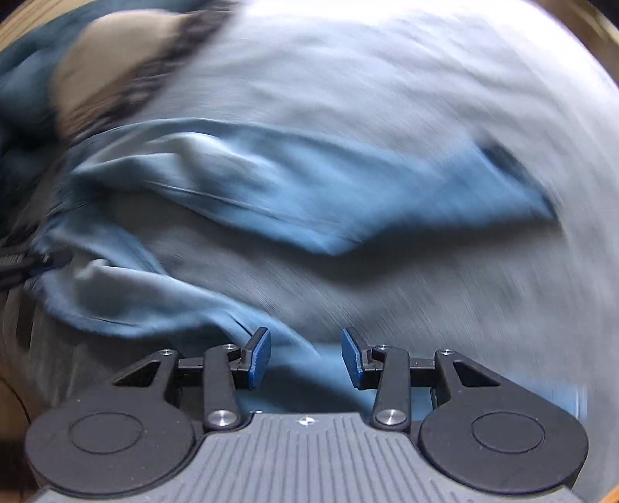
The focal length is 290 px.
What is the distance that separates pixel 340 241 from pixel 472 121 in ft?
0.825

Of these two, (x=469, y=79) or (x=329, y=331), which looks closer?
(x=329, y=331)

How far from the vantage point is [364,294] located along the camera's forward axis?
0.248 m

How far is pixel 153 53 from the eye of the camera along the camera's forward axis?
477mm

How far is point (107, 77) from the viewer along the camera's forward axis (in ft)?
1.470

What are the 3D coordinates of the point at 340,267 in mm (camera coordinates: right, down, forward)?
(28, -1, 262)

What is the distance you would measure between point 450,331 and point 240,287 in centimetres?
19.9

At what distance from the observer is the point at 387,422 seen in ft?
0.186

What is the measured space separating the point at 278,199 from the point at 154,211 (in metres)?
0.178

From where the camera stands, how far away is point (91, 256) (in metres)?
0.326

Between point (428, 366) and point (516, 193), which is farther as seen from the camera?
point (516, 193)

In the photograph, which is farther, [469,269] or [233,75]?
[233,75]

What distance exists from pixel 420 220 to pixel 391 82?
241mm

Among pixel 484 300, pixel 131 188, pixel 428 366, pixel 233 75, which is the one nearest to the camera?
pixel 428 366

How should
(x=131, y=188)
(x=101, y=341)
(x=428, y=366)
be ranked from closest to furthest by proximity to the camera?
(x=428, y=366) < (x=101, y=341) < (x=131, y=188)

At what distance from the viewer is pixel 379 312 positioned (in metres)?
0.240

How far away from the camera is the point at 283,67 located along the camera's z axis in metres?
0.404

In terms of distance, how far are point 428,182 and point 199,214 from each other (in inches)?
10.21

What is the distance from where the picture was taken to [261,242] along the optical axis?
289 mm

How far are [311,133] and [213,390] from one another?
1.081ft

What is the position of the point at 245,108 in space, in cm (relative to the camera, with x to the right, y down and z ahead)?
(-9.6, -24.0, 37.8)

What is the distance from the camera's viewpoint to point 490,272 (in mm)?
232

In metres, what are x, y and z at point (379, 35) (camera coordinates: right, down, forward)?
(0.134, -0.449, 0.409)
